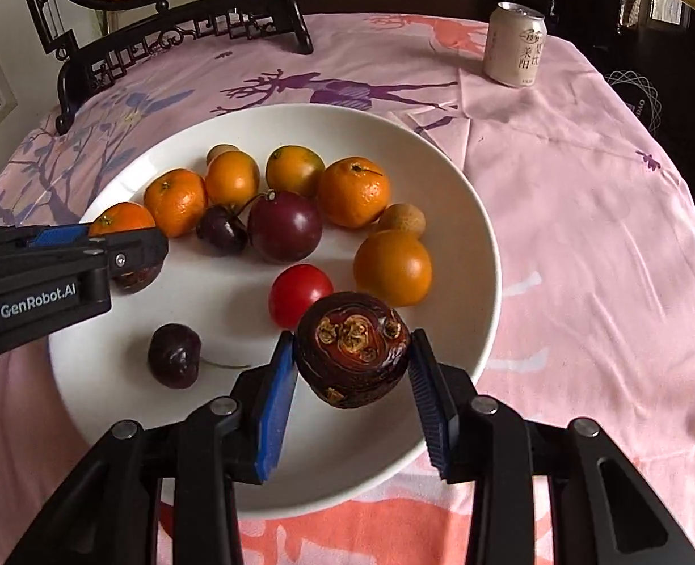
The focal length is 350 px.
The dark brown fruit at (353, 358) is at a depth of 10.9 cm.
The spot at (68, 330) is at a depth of 15.1 cm.
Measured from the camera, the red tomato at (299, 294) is 15.5 cm away.
